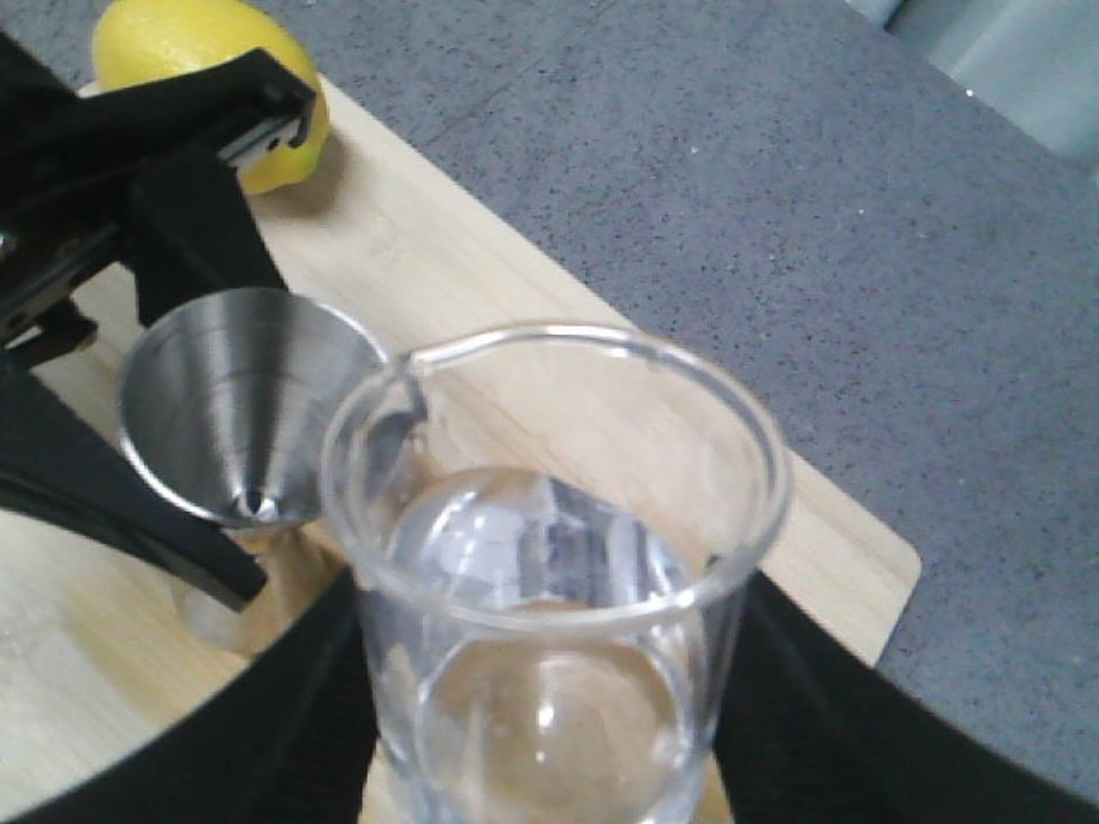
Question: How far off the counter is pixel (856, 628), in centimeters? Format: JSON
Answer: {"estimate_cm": 1.8}

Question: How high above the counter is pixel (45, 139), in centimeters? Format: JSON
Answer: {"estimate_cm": 15.3}

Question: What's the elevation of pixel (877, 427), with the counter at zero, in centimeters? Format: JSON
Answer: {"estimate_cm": 0.0}

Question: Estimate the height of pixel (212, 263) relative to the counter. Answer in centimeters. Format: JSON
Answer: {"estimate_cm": 14.5}

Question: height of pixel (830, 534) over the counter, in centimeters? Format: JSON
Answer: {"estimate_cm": 1.7}

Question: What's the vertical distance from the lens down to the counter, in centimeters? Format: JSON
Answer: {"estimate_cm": 29.7}

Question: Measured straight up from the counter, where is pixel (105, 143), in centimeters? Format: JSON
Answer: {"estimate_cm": 15.1}

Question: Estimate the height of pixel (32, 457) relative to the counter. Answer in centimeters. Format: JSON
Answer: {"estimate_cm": 14.6}

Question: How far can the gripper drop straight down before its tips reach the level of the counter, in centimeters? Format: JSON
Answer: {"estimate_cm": 18.2}

